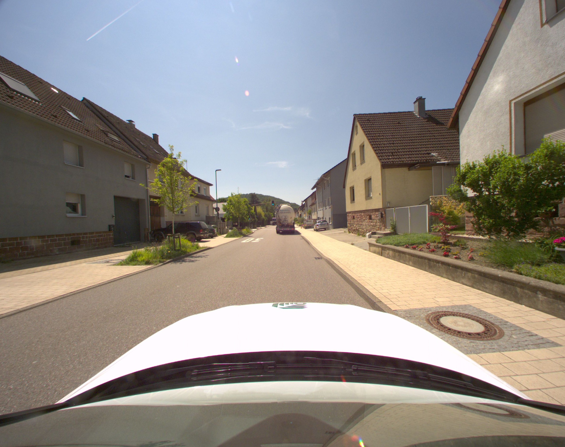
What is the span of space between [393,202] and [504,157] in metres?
8.07

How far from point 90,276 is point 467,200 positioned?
10.9 metres

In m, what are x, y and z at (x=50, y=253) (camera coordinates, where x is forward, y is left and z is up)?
(10.75, 11.98, -1.54)

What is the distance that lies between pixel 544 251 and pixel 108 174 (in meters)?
19.9

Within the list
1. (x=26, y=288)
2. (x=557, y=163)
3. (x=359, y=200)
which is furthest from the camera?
(x=359, y=200)

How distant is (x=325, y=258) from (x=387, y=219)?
647 centimetres

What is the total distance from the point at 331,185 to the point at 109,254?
77.3 feet

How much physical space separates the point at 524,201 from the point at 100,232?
19083 mm

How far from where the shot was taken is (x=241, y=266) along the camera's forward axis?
24.5 feet

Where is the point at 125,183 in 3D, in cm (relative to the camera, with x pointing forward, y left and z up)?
(1569, 1196, 287)

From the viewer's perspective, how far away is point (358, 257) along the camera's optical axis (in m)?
7.82

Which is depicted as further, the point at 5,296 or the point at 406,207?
the point at 406,207

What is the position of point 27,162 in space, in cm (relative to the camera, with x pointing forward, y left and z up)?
(978, 1198, 273)

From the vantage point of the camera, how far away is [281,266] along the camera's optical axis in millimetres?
7544

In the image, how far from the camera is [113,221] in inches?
569

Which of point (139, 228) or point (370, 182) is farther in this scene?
point (139, 228)

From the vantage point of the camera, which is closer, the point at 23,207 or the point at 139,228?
the point at 23,207

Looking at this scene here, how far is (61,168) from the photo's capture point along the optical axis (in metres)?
11.2

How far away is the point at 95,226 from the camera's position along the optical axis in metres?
13.2

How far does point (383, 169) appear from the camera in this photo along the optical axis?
12964 millimetres

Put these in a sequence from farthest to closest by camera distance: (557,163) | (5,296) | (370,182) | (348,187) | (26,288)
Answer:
(348,187)
(370,182)
(26,288)
(5,296)
(557,163)

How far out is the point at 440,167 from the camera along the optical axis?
12048 mm

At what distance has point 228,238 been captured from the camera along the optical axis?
2161cm
